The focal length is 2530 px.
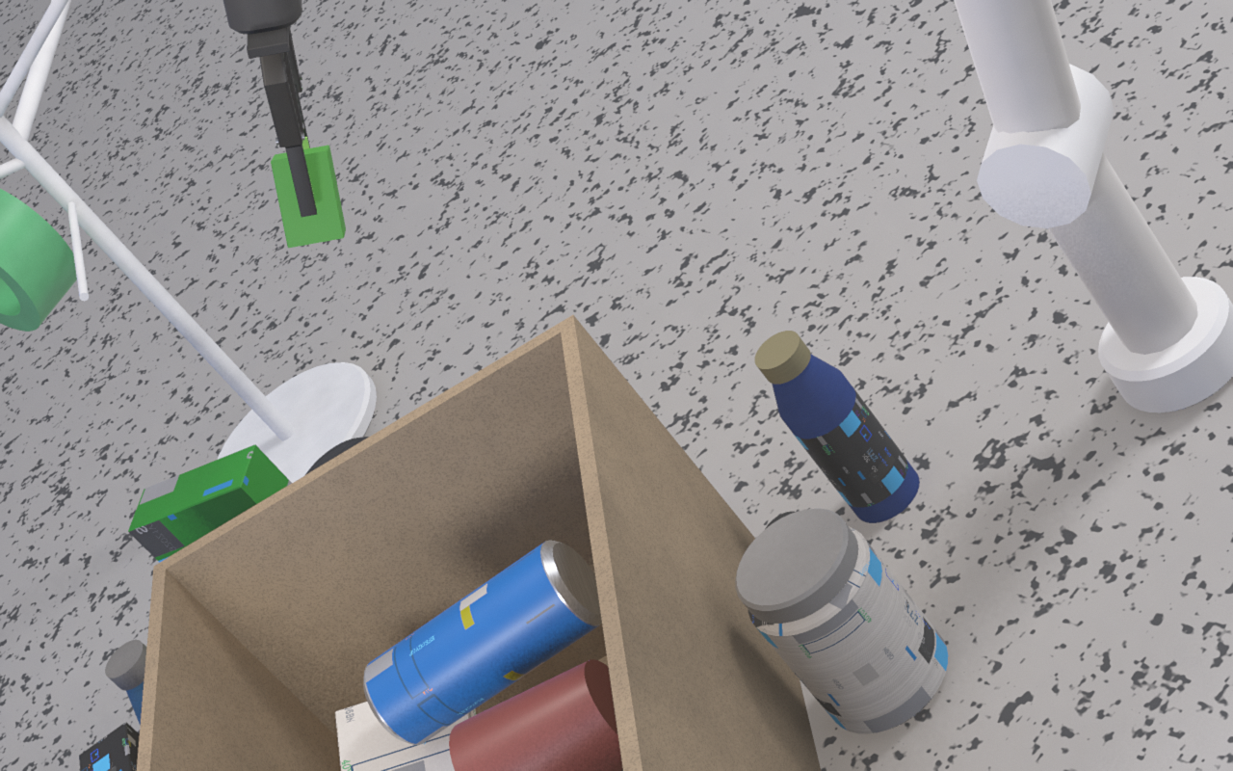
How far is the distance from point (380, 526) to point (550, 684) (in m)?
0.249

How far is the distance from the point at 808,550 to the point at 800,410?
0.455 ft

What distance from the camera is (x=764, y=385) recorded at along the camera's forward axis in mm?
1674

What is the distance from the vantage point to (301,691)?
1.558 metres

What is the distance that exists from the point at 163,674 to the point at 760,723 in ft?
1.125

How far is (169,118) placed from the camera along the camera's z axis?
259.6 cm

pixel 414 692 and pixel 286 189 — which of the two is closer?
pixel 414 692

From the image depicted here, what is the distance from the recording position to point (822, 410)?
1458 mm

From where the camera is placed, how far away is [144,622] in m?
1.920

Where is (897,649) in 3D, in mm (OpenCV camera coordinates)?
(150, 141, 1353)

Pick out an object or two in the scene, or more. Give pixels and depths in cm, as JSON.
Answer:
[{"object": "block", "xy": [323, 197], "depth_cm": 156.4}, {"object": "can", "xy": [484, 643], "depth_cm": 133.8}]

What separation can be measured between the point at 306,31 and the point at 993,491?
1.270 meters

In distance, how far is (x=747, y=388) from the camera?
5.523 ft

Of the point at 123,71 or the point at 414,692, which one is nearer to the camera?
the point at 414,692

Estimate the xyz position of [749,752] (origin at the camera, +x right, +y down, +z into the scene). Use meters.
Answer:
(0.068, 0.187, 1.290)

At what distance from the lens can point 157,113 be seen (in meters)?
2.623

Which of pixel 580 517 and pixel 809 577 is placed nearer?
pixel 809 577

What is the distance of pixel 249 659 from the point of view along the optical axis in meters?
1.531
